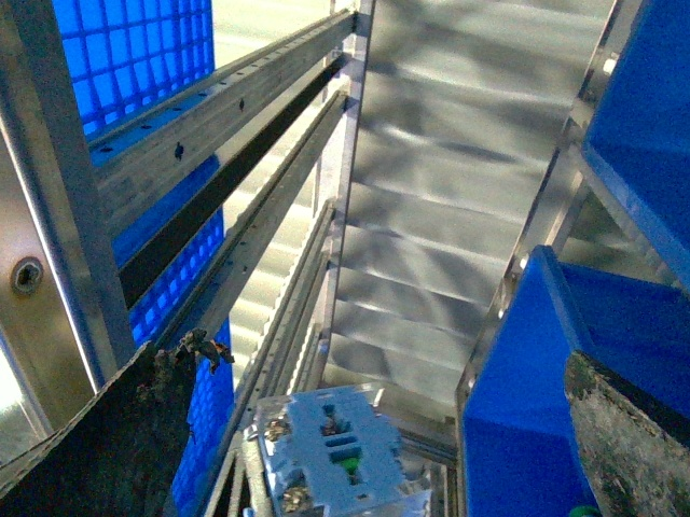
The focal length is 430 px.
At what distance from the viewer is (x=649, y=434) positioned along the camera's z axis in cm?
7.3

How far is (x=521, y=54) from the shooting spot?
0.83 meters

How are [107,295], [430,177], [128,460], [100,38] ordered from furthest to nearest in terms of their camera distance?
[430,177]
[100,38]
[107,295]
[128,460]

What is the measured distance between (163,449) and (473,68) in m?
0.95

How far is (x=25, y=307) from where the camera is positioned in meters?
0.16

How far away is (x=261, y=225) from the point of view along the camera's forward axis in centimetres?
48.2

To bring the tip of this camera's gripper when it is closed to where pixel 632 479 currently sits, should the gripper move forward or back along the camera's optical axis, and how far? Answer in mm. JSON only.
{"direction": "back", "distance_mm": 24}

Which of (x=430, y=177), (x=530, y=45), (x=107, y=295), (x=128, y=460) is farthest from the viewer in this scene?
(x=430, y=177)

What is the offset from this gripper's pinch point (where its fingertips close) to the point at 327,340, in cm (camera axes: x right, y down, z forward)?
(-6.2, 21.3, 120.3)

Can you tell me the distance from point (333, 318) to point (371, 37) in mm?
761

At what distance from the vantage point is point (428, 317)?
4.062 ft

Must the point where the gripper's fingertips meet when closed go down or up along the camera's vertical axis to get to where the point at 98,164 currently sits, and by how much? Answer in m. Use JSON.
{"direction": "up", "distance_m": 0.069}

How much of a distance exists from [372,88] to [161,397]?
0.95 m

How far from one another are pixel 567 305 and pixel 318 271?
2.408 feet

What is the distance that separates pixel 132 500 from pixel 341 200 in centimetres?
98.7

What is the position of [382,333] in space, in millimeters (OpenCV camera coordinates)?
(113, 214, 1308)

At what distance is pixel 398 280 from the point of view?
47.17 inches

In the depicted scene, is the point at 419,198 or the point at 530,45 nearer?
the point at 530,45

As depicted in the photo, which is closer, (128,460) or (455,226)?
(128,460)

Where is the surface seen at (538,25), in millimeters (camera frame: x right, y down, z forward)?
(364, -448, 799)

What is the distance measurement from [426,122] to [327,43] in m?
0.39

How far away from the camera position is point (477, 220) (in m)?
1.05

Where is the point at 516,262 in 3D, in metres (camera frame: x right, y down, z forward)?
(0.418, -0.002, 1.040)

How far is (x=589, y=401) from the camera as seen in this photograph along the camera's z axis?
88 millimetres

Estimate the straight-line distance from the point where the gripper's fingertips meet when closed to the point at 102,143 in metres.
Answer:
0.20

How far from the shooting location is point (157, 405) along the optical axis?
79 mm

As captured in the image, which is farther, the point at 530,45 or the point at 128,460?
the point at 530,45
